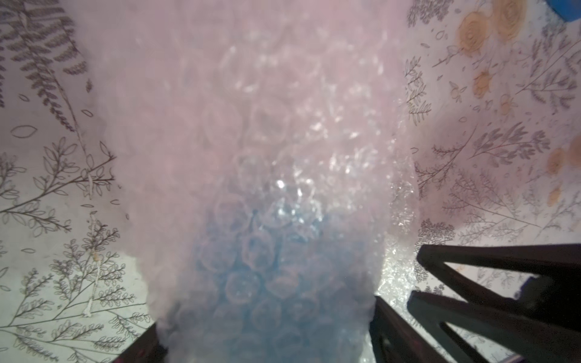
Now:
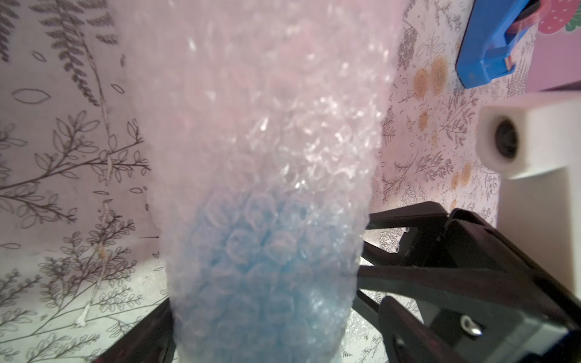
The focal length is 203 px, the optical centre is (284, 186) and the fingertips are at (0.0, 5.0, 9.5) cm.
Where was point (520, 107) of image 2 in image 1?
out of view
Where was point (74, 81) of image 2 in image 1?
[52, 113]
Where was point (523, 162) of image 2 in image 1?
out of view
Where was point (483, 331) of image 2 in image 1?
out of view
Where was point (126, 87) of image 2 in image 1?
[94, 111]
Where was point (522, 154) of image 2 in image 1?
out of view
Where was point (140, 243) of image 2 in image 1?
[126, 249]
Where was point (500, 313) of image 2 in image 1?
out of view
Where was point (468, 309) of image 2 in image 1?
out of view
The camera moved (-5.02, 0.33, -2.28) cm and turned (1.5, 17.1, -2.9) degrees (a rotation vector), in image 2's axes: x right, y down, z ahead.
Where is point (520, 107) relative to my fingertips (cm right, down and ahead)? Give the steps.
In image 1: out of view, so can't triangulate
Depth ~ 8.6 cm
Right of the camera ~ 10.1 cm
Down from the camera ~ -3.2 cm
From the fingertips = (right, down, depth) - fingertips = (10.1, -3.2, 8.6) - (0.0, 5.0, 9.5) = (10.1, -8.2, -0.9) cm
Between the fingers? no
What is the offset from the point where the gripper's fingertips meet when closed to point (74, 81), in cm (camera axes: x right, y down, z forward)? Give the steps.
In image 1: (52, 113)
Lens distortion: small
Corrected for the turn = (52, 113) rotated by (-1.5, -17.1, 2.9) degrees = (-155, 57)
Shift in x = -155 - 74 = -229 px
Pixels from centre = -155 - 284 = -439 px
Depth = (focal length * move right - pixels from centre * move ahead) / shift = (203 * (-5.02) - (-439) * (-2.28)) / (-229) = (-1019.06 - 1000.92) / (-229) = -2019.98 / (-229) = 8.8 cm
Right of the camera ~ -9.1 cm
Down from the camera ~ -4.3 cm
From the fingertips = (right, down, depth) - fingertips = (-9.1, -4.3, 8.8) - (0.0, 5.0, 9.5) = (-9.1, -9.3, -0.7) cm
Between the fingers? no
